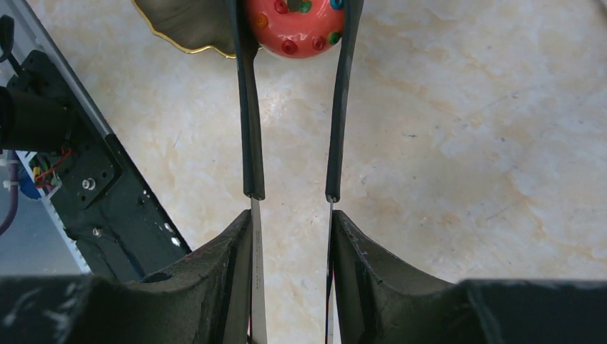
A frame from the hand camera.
Under 20 cm from the camera, the point at column 367, row 46? Yes or no?
Answer:
No.
Camera-to-point at column 274, row 299 range? Measure in cm. A rough figure will do.
Answer:
Approx. 28 cm.
For the log: distance between the point at column 367, row 46 and the point at column 394, row 178? Measure in cm. A rough figure will do.
Answer:
Approx. 11 cm.
If I'm looking through this camera, how far away is the point at column 539, row 173? Measure in cm. A rough figure will do.
Answer:
Approx. 22 cm.
depth from camera for the point at column 210, row 178
Measure in cm. A rough figure will do.
Answer:
Approx. 31 cm.
Estimate the distance from the camera to the point at column 394, row 178. Measure in cm. A rough figure will do.
Answer:
Approx. 25 cm.
Between the point at column 210, row 178 and the point at column 274, row 299, how far is it? Measure in cm. A rough figure will do.
Answer:
Approx. 13 cm.
